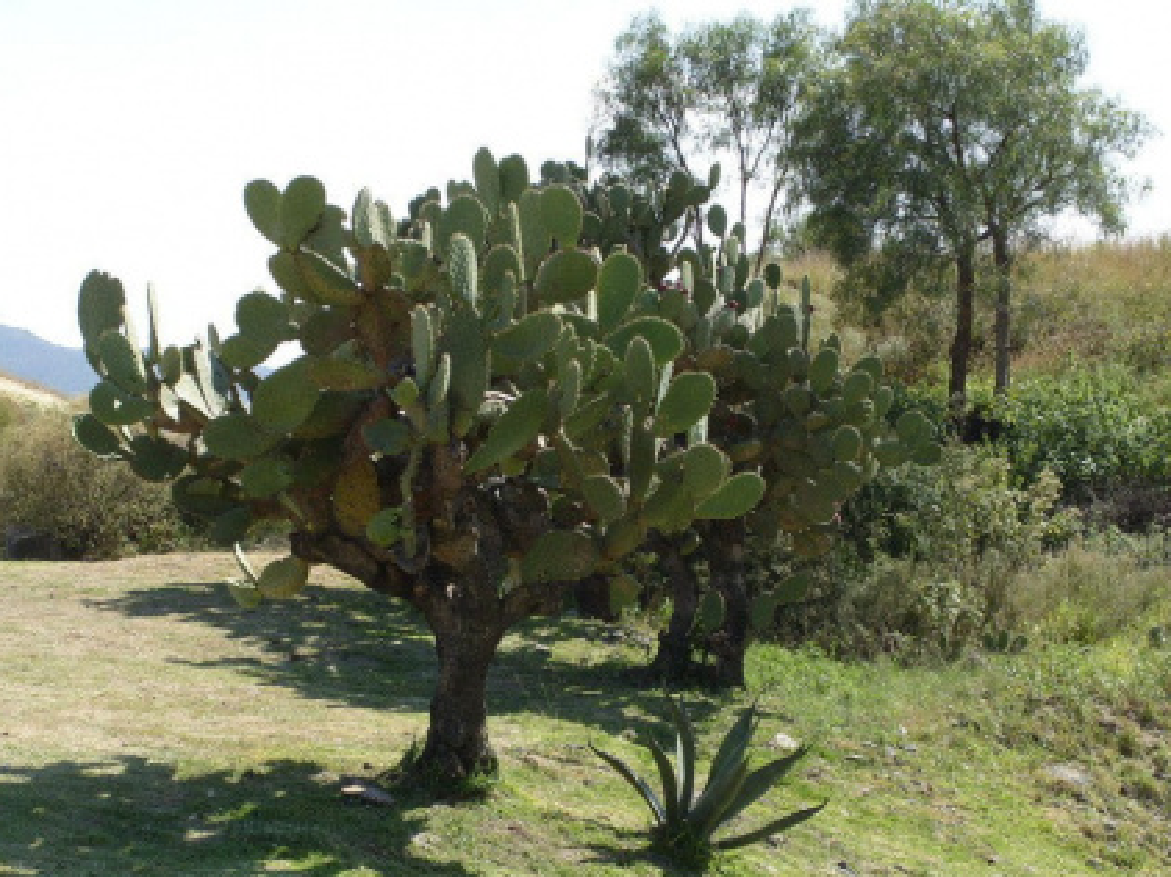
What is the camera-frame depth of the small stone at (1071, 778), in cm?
949.6
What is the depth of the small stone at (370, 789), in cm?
651.2
